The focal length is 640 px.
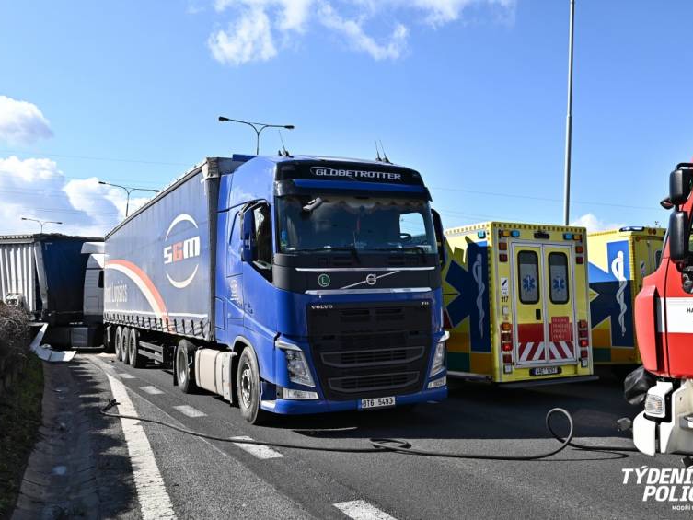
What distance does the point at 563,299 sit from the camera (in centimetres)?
1040

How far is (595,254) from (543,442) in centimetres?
621

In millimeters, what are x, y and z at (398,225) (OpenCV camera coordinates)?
(663, -451, 8242)

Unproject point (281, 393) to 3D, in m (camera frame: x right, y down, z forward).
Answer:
(-0.77, 1.57, 7.53)

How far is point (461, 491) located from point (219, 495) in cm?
198

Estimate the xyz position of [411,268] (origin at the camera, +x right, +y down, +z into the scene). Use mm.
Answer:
(826, 104, 8103)

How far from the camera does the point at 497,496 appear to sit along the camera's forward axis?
16.8 feet

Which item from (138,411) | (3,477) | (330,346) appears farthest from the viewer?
(138,411)

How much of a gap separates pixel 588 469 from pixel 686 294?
6.54 ft

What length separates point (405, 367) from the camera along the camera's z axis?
312 inches

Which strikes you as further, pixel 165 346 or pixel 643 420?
pixel 165 346

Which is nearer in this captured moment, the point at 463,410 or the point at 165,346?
the point at 463,410

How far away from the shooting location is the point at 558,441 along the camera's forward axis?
23.3ft

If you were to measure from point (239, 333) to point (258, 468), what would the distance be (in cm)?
286

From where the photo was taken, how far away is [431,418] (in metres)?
8.72

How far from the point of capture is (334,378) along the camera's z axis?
758 cm

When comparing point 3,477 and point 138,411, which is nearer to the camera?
point 3,477

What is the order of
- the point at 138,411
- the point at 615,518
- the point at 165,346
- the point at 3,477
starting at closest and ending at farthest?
the point at 615,518 < the point at 3,477 < the point at 138,411 < the point at 165,346

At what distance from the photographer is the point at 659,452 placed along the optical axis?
4.89 m

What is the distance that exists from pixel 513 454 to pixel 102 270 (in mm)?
19434

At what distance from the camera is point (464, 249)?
1047 centimetres

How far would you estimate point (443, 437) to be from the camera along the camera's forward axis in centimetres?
742

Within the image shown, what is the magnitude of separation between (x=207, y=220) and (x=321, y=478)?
540 cm
